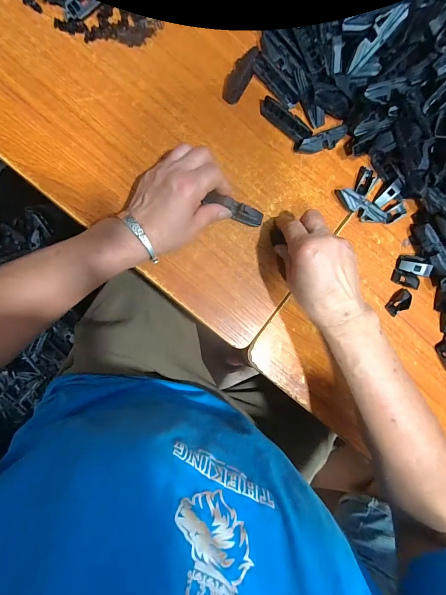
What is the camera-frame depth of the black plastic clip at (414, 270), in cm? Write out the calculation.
Opposite edges: (395, 265), (430, 276)
Real span across the view ≈ 5.1 cm
Apparent span = √((430 - 395)² + (276 - 265)²) = 37 px
Focal length ≈ 290 px
Depth = focal length × real span / apparent span = 290 × 5.1 / 37 = 40.0 cm
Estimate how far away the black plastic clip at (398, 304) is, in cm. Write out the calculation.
Opposite edges: (387, 311), (411, 293)
Real span across the view ≈ 4.1 cm
Apparent span = √((411 - 387)² + (311 - 293)²) = 30 px
Depth = focal length × real span / apparent span = 290 × 4.1 / 30 = 39.6 cm
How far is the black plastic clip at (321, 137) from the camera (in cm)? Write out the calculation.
Opposite edges: (294, 150), (347, 131)
Real span across the view ≈ 7.3 cm
Apparent span = √((347 - 294)² + (150 - 131)²) = 56 px
Depth = focal length × real span / apparent span = 290 × 7.3 / 56 = 37.8 cm
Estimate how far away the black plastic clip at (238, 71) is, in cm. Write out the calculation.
Opposite edges: (257, 46), (225, 101)
Real span across the view ≈ 8.1 cm
Apparent span = √((257 - 225)² + (101 - 46)²) = 64 px
Depth = focal length × real span / apparent span = 290 × 8.1 / 64 = 36.7 cm
